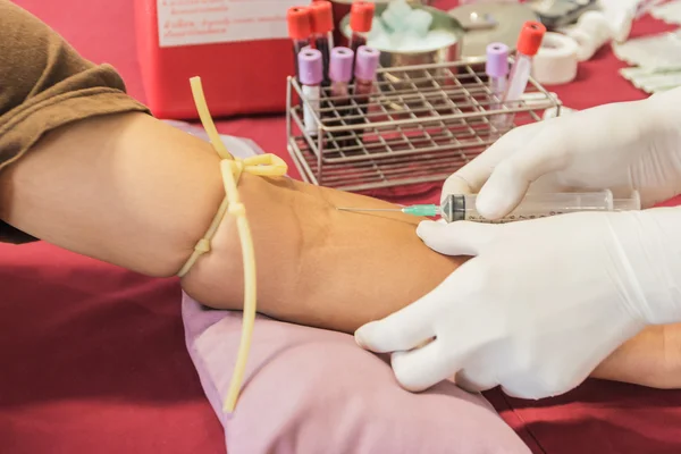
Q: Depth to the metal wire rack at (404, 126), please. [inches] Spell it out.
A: Twenty-seven inches
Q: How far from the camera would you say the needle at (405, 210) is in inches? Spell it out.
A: Twenty inches
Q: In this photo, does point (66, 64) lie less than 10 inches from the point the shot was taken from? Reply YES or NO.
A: NO
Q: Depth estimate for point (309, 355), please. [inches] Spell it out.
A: Seventeen inches
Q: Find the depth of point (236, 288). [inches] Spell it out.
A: Eighteen inches
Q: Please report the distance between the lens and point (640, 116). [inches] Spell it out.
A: Twenty inches
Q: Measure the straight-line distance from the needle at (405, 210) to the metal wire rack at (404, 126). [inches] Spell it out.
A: Seven inches
